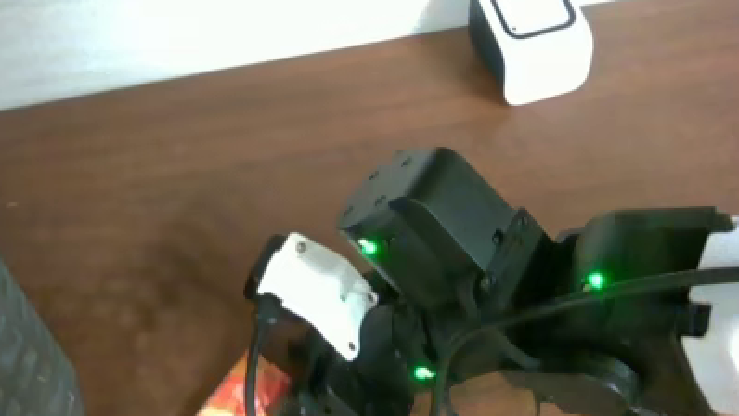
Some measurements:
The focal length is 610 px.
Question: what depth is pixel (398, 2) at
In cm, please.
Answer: 67.2

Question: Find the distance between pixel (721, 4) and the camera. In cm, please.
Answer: 70.9

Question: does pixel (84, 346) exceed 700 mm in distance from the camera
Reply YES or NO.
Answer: NO

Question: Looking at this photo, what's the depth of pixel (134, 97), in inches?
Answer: 26.2

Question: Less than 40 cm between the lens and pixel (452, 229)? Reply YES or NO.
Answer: YES

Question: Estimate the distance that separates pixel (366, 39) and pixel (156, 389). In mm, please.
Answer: 446

